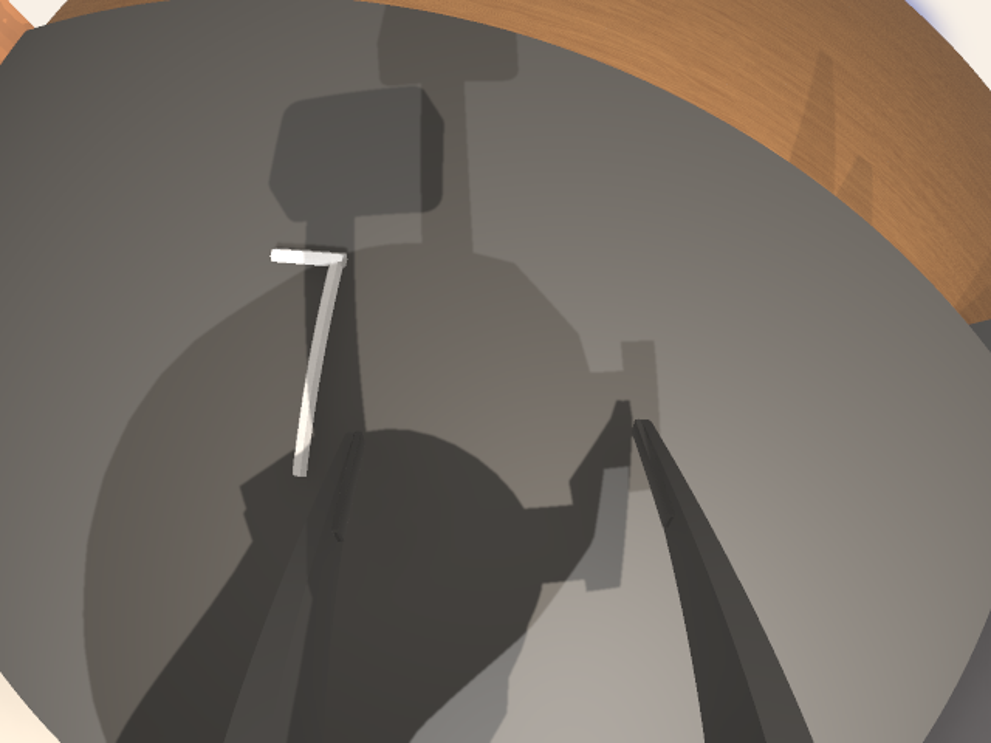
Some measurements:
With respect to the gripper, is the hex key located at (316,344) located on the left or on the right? left
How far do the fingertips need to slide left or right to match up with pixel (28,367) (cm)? 25 left
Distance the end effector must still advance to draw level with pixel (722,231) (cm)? 6
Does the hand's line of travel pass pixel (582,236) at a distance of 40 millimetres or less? No
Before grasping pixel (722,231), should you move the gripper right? Yes
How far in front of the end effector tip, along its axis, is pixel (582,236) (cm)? 5
